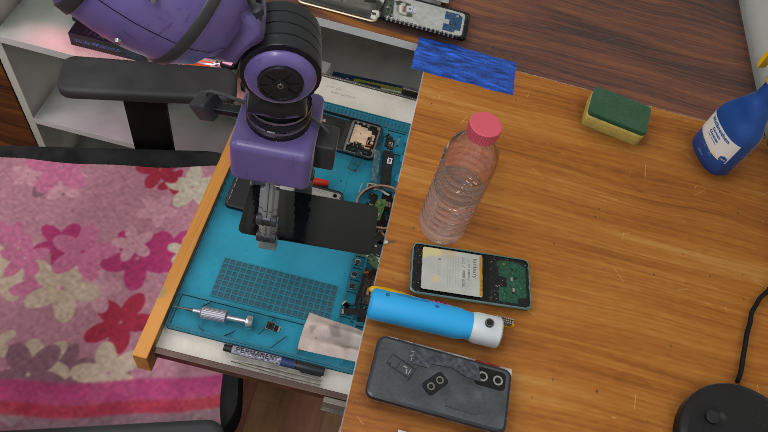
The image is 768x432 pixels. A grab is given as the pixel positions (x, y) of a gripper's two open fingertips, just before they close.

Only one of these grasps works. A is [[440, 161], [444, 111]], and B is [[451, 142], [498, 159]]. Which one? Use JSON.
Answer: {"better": "B", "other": "misses"}

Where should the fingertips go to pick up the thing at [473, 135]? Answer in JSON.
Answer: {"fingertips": [[454, 132], [502, 152]]}

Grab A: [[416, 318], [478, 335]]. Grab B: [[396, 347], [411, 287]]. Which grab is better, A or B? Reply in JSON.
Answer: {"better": "B", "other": "too_narrow"}

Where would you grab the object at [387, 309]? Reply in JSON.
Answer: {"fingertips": [[418, 291], [448, 356]]}

